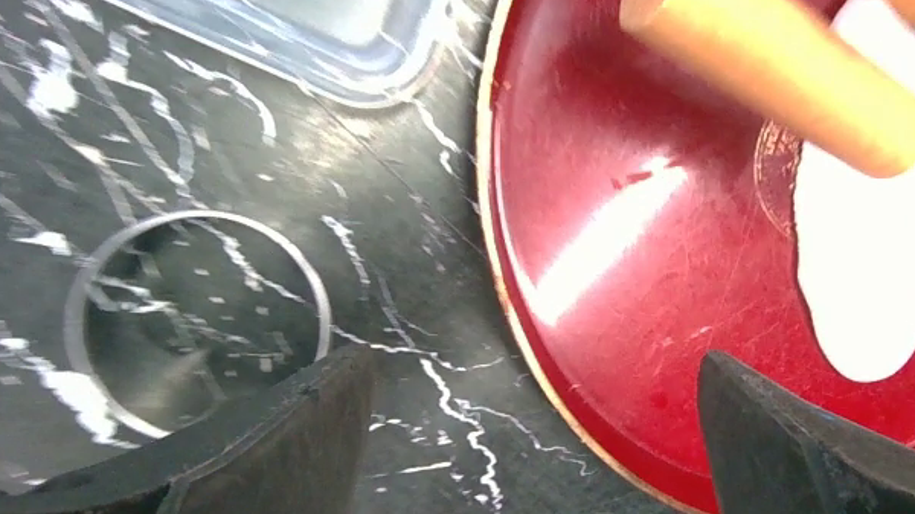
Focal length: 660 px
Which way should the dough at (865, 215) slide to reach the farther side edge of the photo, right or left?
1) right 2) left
2) left
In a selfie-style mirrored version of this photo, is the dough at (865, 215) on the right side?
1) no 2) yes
1) no
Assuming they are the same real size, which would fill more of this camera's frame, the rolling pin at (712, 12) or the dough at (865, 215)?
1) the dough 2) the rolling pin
2) the rolling pin
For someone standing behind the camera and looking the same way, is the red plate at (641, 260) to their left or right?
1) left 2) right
2) right
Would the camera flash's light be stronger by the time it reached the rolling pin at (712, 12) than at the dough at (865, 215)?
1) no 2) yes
2) yes
